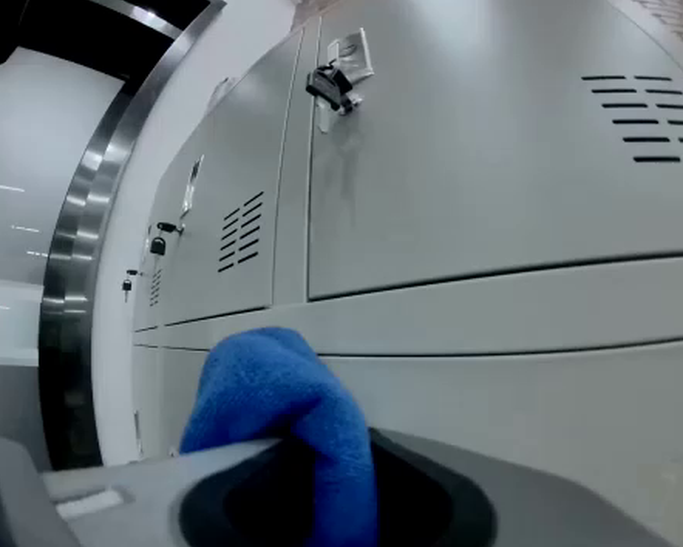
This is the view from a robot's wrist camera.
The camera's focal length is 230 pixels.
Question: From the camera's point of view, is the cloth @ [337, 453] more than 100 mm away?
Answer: Nope

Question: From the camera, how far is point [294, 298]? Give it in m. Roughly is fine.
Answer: Around 0.14 m

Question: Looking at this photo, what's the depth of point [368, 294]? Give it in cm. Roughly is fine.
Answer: Around 11 cm

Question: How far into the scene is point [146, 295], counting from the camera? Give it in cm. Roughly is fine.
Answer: Around 40 cm

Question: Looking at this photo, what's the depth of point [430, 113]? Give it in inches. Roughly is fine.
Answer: Around 5 in

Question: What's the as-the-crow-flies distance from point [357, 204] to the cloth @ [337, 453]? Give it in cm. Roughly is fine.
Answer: Around 12 cm

